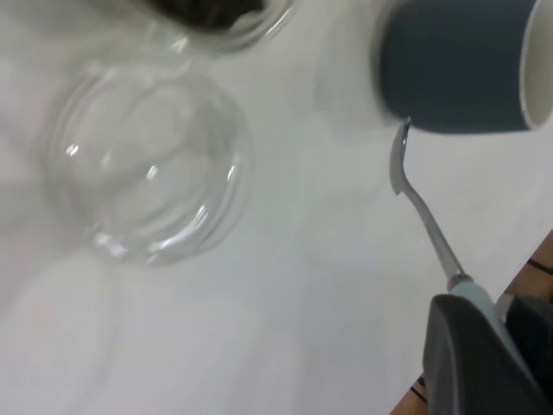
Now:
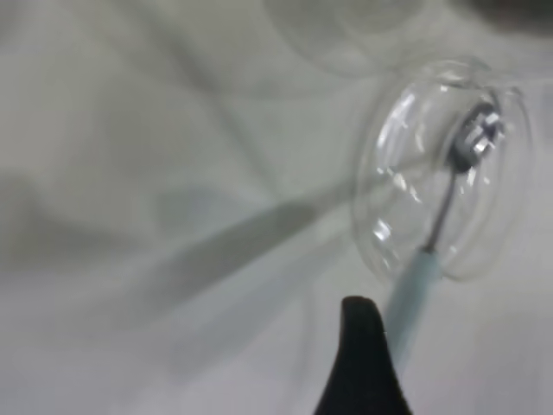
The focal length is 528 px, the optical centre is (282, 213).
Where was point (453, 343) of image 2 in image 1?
[258, 308]
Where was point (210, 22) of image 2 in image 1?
out of view
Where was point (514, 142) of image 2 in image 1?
[298, 127]
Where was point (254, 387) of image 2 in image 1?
[14, 345]
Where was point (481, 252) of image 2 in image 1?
[278, 226]
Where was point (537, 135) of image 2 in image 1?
[325, 121]
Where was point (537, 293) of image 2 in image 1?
[356, 263]
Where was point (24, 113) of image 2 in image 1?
out of view
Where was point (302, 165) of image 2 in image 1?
[38, 145]
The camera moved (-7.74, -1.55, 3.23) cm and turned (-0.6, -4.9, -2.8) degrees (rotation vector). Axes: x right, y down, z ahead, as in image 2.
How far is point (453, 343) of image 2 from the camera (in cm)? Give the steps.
Same point in image 1: (258, 308)
Lens distortion: small
Corrected for the turn = (258, 308) rotated by (0.6, 4.9, 2.8) degrees = (299, 302)
Shift in x = 299 - 453 = -154 px
Pixels from centre = 299 - 282 = 17 px
Depth = (focal length · move right - pixels from centre · move ahead) / shift = (528 · (-7.74) - 17 · 3.23) / (-154) = (-4086.72 - 54.91) / (-154) = -4141.63 / (-154) = 26.9 cm
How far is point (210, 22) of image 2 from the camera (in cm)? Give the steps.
Same point in image 1: out of view, so can't triangulate
Estimated depth ≈ 13.7 cm
